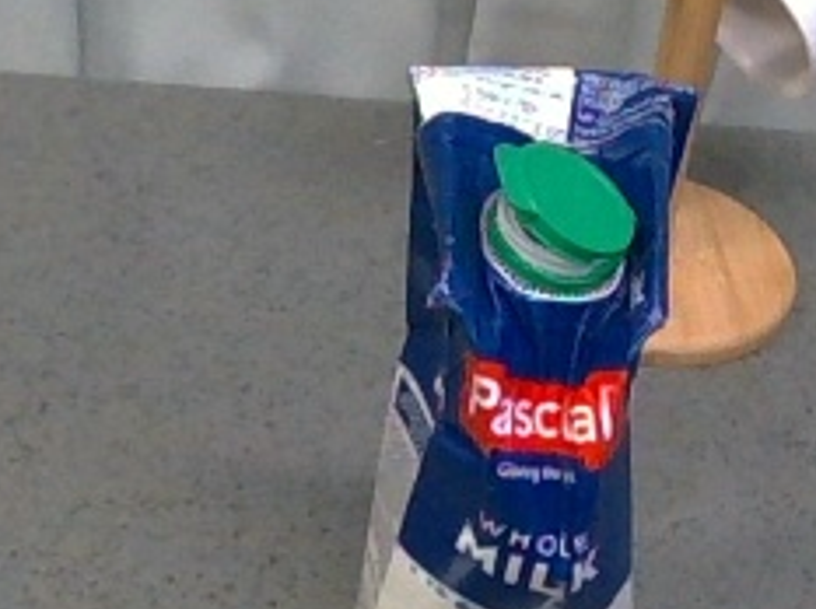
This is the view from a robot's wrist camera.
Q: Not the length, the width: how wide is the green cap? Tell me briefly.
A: Probably around 3.0 centimetres.
